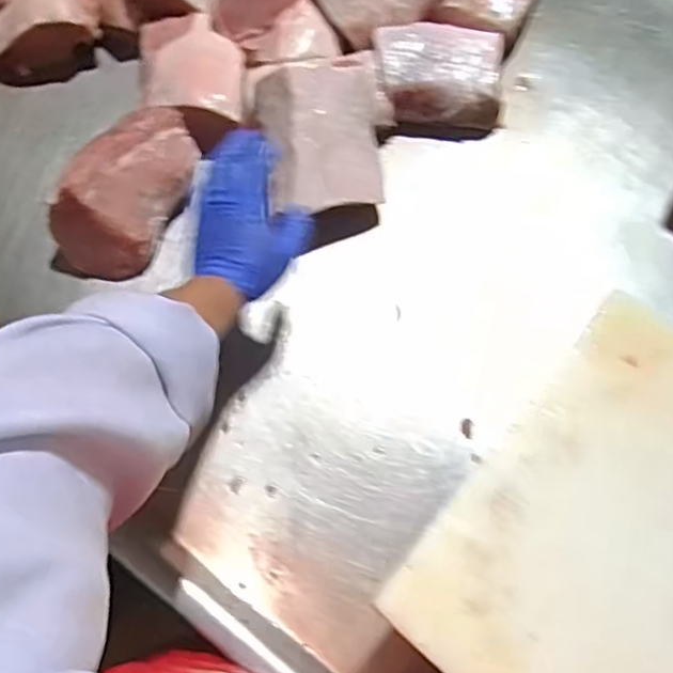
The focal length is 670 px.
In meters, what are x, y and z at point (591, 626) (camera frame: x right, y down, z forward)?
(0.166, 0.189, 0.439)

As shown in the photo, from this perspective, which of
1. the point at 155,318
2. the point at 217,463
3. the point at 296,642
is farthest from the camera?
the point at 217,463

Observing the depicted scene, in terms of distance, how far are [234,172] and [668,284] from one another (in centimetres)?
48.2

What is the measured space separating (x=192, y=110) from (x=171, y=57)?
0.072 meters

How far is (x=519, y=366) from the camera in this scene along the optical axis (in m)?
0.674

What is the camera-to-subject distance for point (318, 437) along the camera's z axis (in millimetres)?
662

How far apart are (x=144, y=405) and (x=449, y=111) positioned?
1.781ft

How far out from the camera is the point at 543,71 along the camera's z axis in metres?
0.834

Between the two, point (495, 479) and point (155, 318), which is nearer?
point (155, 318)

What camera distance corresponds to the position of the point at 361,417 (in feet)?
2.181

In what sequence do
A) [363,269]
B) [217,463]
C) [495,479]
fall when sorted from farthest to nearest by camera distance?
1. [363,269]
2. [217,463]
3. [495,479]

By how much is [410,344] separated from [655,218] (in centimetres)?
31.5

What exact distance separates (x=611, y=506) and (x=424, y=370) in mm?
246

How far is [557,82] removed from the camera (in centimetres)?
82.9

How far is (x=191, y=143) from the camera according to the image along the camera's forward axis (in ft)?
2.383

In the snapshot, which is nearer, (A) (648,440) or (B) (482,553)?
(B) (482,553)

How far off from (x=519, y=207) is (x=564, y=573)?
44.9cm

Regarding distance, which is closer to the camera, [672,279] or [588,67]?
[672,279]

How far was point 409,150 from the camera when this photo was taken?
2.578 feet

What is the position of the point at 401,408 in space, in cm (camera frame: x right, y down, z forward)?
(6.4, 7.1, 66.3)

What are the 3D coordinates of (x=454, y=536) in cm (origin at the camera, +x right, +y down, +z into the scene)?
(7.8, 13.2, 44.4)

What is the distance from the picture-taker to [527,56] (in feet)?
2.763

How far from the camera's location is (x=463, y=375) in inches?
26.65
